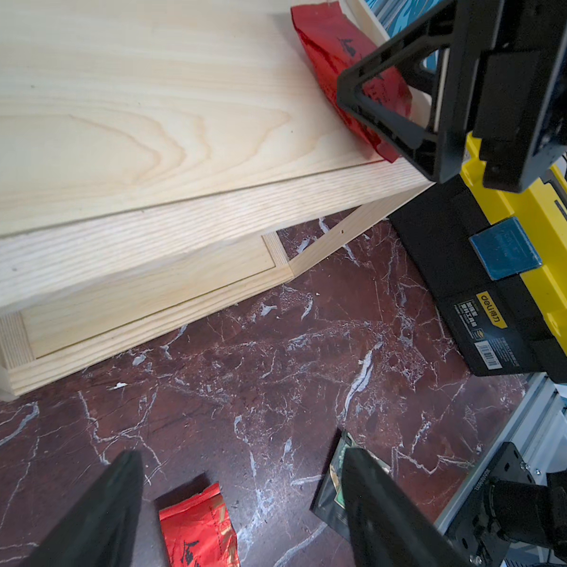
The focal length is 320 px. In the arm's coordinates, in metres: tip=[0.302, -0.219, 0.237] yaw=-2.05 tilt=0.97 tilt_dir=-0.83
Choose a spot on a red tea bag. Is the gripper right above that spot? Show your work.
Red tea bag: at (200, 534)
Where the gripper would land: (126, 444)
Offset right in the picture ≈ 0.065 m
Offset up in the picture ≈ -0.064 m
Picture right, in the arm's axes = (cos(yaw), sin(yaw)) = (cos(-2.05), sin(-2.05)) = (-0.461, -0.887)
Picture up, in the arm's axes = (-sin(yaw), cos(yaw)) = (0.887, -0.461)
Move = offset right × picture right + offset up × picture up = 0.065 × (-0.461, -0.887) + (-0.064) × (0.887, -0.461) = (-0.087, -0.028) m
New position = tip + move = (0.302, -0.219) + (-0.087, -0.028) = (0.215, -0.247) m
Distance to move = √((-0.087)² + (-0.028)²) = 0.091 m
Lined up (within 0.02 m)? 0.091 ≥ 0.02, so no
